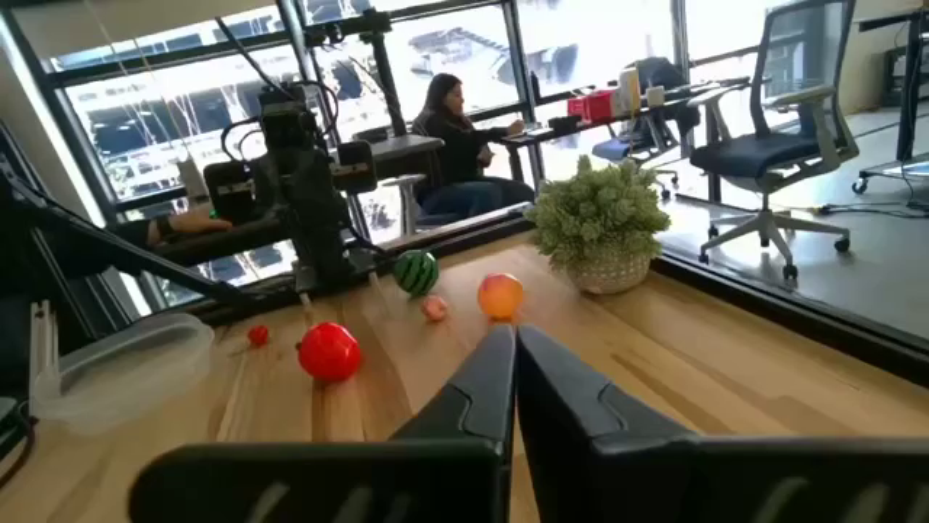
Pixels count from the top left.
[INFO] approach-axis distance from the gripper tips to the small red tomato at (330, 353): 30.4 centimeters.
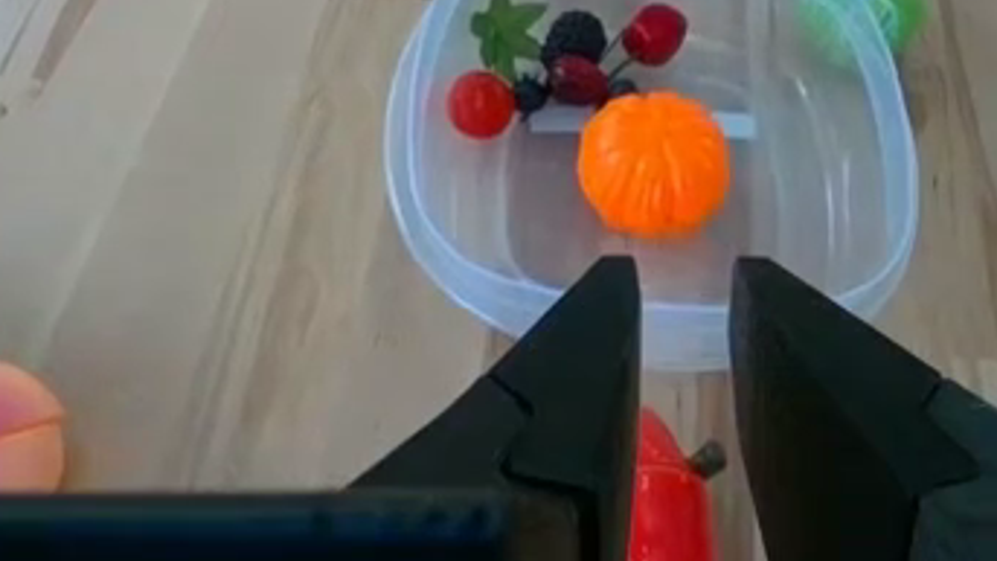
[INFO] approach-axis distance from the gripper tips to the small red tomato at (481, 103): 23.0 centimeters.
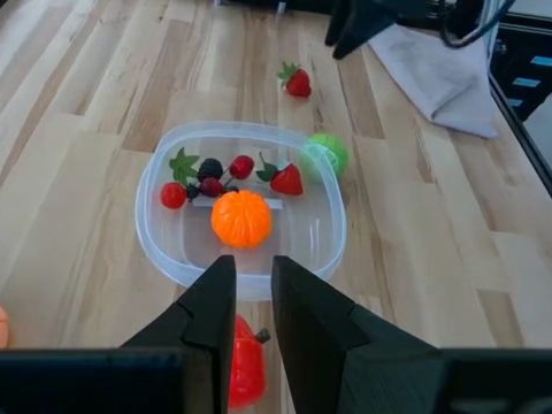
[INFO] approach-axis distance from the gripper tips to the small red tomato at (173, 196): 23.0 centimeters.
